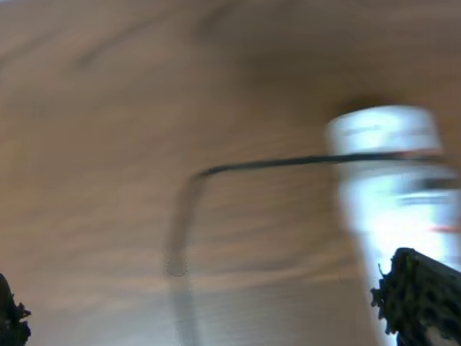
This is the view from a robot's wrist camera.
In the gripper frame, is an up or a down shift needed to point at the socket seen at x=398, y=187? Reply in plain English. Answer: To aim directly at the socket seen at x=398, y=187, the end effector must shift, in its own frame, down.
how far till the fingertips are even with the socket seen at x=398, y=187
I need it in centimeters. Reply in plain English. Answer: The gripper's remaining advance to be level with the socket seen at x=398, y=187 is 18.3 cm.
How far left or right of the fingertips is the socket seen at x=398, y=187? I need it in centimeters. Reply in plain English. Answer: Taken left-right from the claw, the socket seen at x=398, y=187 is located 16.3 cm to the right.
